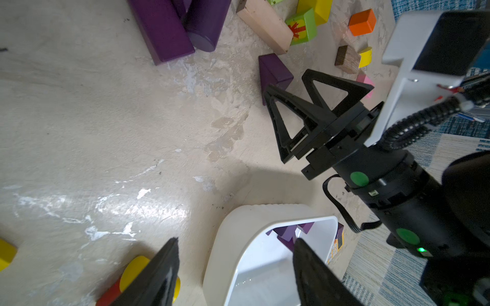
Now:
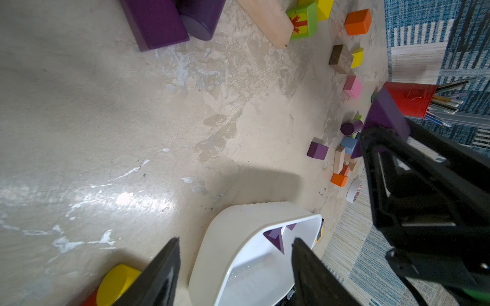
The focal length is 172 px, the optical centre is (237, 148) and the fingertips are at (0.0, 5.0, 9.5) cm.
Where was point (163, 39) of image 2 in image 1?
[172, 53]
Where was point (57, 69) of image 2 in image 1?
[90, 83]
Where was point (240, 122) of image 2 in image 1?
[246, 124]
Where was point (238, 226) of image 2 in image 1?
[247, 223]
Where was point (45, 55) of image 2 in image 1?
[83, 73]
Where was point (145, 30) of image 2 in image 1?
[158, 47]
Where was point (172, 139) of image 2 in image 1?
[183, 140]
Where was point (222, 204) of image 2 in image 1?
[233, 204]
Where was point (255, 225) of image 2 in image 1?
[262, 223]
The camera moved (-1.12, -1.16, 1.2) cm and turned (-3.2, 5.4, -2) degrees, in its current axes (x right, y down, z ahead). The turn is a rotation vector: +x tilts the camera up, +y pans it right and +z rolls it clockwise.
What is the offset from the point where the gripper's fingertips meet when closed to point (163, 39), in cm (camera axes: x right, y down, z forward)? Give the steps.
In image 1: (172, 53)
Lens distortion: small
Corrected for the turn = (172, 53) rotated by (3.2, -5.4, 2) degrees = (154, 33)
Disparity in x = 154 - 163 = -9 px, too small to triangulate
Depth by eye: about 11.1 cm
Right of the camera: about -4.8 cm
Down from the camera: about -6.6 cm
From the fingertips = (right, down, depth) - fingertips = (-4.8, -6.6, 11.1) - (0.0, 5.0, 9.5) = (-4.8, -11.6, 1.6) cm
Would the fingertips close on that exact spot? no
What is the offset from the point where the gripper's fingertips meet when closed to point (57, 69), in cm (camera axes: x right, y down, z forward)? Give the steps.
In image 1: (90, 83)
Lens distortion: small, but non-square pixels can throw off triangulation
Depth by eye: about 10.3 cm
Right of the camera: about -10.8 cm
Down from the camera: about -4.5 cm
From the fingertips = (right, down, depth) - fingertips = (-10.8, -4.5, 10.3) - (0.0, 5.0, 9.5) = (-10.8, -9.5, 0.8) cm
Would the fingertips close on that exact spot? no
